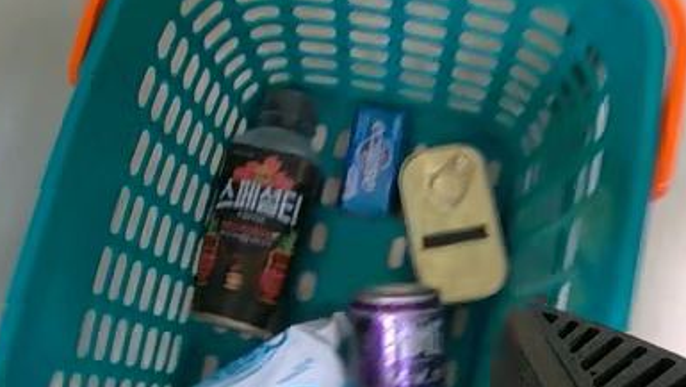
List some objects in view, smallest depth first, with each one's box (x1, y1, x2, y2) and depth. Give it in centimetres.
1. dark brown bottle: [192, 89, 321, 337]; 44.2 cm
2. small blue box: [342, 105, 406, 214]; 48.4 cm

